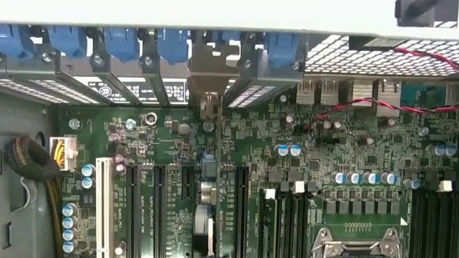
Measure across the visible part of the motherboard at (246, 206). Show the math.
True size ≈ 27.9 cm
Endpoints: (63, 195), (425, 218)
Size in the image = √((425 - 63)² + (218 - 195)²) = 363 px
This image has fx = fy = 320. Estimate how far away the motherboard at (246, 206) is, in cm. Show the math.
Distance = focal length × true size / size in the image = 320 × 27.9 / 363 = 24.6 cm
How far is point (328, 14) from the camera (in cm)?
9.0
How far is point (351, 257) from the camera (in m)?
0.247
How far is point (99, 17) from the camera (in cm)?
8.7
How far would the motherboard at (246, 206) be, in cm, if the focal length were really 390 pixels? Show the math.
Distance = focal length × true size / size in the image = 390 × 27.9 / 363 = 30.0 cm
